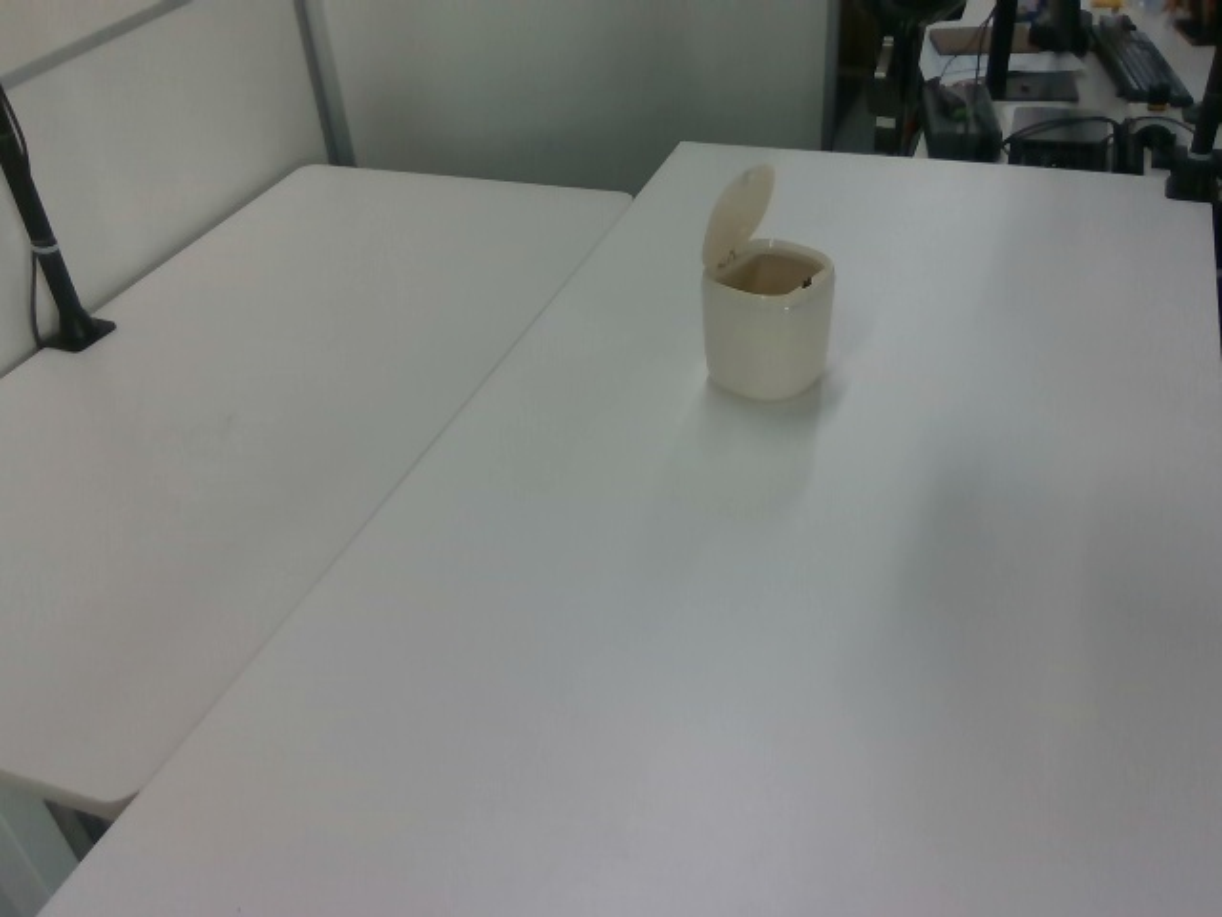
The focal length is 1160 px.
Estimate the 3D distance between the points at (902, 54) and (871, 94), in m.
0.039
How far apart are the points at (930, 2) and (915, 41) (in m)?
0.037
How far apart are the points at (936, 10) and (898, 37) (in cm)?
3.6
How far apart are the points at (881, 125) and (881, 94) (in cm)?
5.3
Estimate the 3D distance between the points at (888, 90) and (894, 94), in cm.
0.7
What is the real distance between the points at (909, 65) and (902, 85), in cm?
1.8
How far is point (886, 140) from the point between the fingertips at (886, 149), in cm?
1.9
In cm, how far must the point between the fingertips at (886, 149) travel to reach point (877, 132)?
2.2
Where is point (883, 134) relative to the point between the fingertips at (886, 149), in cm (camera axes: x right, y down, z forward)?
-0.9, -0.7, -2.3
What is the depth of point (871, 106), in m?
0.988
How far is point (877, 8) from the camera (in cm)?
94.2
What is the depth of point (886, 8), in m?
0.938
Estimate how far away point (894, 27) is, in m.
0.944
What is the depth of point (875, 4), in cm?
94.2
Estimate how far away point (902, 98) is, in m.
0.999
